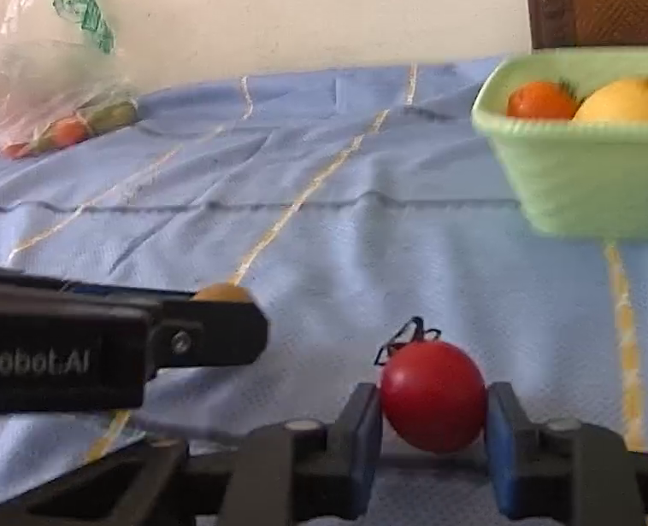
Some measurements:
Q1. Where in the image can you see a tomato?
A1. column 434, row 396

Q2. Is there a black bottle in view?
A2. No

